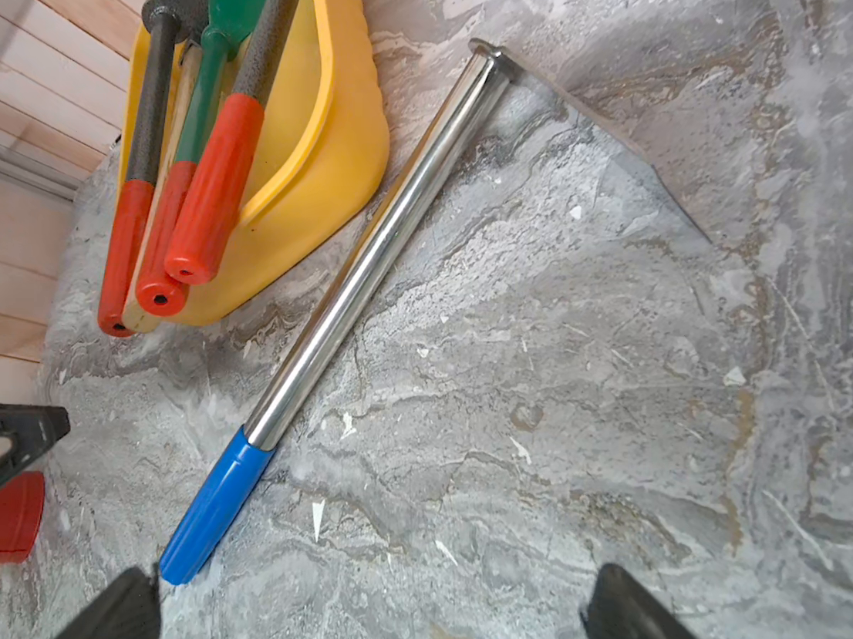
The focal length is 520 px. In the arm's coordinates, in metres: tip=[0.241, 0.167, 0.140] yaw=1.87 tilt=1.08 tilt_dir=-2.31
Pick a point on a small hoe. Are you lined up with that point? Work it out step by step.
Small hoe: pixel (360, 262)
Going straight down, the gripper lands at: (634, 569)
Offset right in the image ≈ -0.111 m
Offset up in the image ≈ 0.141 m
Image right, in the arm's axes = (cos(yaw), sin(yaw)) = (cos(1.87), sin(1.87)) = (-0.295, 0.956)
Image up, in the arm's axes = (-sin(yaw), cos(yaw)) = (-0.956, -0.295)
Move = offset right × image right + offset up × image up = -0.111 × (-0.295, 0.956) + 0.141 × (-0.956, -0.295) = (-0.102, -0.148) m
Target = tip + move = (0.241, 0.167) + (-0.102, -0.148) = (0.139, 0.019) m
Distance to move = √((-0.102)² + (-0.148)²) = 0.180 m
Lined up (within 0.02 m)? 0.180 ≥ 0.02, so no
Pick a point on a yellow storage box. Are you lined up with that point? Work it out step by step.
Yellow storage box: pixel (345, 111)
Going straight down, the gripper lands at: (634, 569)
Offset right in the image ≈ -0.093 m
Offset up in the image ≈ 0.209 m
Image right, in the arm's axes = (cos(yaw), sin(yaw)) = (cos(1.87), sin(1.87)) = (-0.295, 0.956)
Image up, in the arm's axes = (-sin(yaw), cos(yaw)) = (-0.956, -0.295)
Move = offset right × image right + offset up × image up = -0.093 × (-0.295, 0.956) + 0.209 × (-0.956, -0.295) = (-0.172, -0.151) m
Target = tip + move = (0.241, 0.167) + (-0.172, -0.151) = (0.069, 0.016) m
Distance to move = √((-0.172)² + (-0.151)²) = 0.229 m
Lined up (within 0.02 m)? 0.229 ≥ 0.02, so no
